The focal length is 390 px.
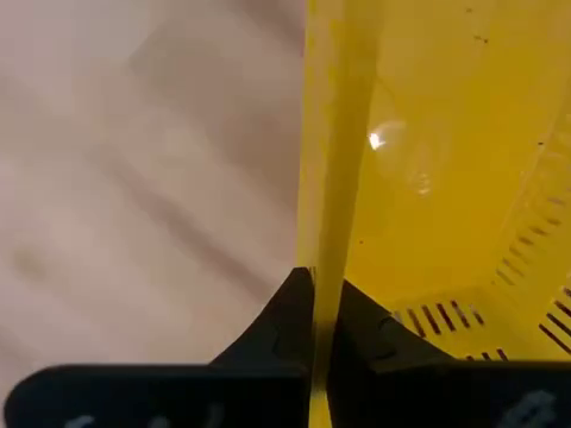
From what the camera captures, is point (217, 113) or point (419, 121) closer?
point (419, 121)

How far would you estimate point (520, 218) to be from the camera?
23.1 centimetres

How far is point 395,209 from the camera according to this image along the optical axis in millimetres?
226

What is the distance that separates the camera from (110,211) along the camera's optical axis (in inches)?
9.30

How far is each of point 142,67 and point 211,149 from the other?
0.202ft

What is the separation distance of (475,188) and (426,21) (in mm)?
97

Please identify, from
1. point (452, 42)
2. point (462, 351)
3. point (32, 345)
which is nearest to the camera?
point (452, 42)

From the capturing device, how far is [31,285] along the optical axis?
9.44 inches

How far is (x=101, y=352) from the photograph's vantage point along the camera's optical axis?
9.89 inches

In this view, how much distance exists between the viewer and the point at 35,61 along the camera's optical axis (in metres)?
0.219

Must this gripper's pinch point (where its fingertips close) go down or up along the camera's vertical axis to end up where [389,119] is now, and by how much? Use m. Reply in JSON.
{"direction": "up", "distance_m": 0.069}

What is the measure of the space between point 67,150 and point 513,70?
0.833 ft

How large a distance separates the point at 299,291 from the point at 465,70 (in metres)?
0.170

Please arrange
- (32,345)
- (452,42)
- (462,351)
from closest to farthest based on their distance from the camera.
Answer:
1. (452,42)
2. (462,351)
3. (32,345)

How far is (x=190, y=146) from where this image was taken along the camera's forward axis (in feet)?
0.770

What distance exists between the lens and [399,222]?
0.230 m

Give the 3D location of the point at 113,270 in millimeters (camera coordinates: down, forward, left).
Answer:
(36, 243, 110)

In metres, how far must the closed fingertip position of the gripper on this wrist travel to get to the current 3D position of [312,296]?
0.024

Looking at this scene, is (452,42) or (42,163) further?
(42,163)

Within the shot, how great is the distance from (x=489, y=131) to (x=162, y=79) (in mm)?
189

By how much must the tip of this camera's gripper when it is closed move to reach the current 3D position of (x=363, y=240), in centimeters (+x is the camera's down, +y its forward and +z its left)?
(-0.3, 12.1, -3.8)

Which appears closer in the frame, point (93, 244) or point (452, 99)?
point (452, 99)

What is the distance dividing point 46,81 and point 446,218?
0.817 feet

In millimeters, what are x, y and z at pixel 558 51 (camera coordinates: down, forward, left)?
(-84, 201, -141)

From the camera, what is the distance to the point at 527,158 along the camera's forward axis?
22.2 centimetres

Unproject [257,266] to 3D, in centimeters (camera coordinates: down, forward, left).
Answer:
(3.4, 25.1, 1.8)

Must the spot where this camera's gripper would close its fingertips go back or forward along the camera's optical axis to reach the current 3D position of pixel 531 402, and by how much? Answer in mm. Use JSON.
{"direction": "back", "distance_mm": 73}
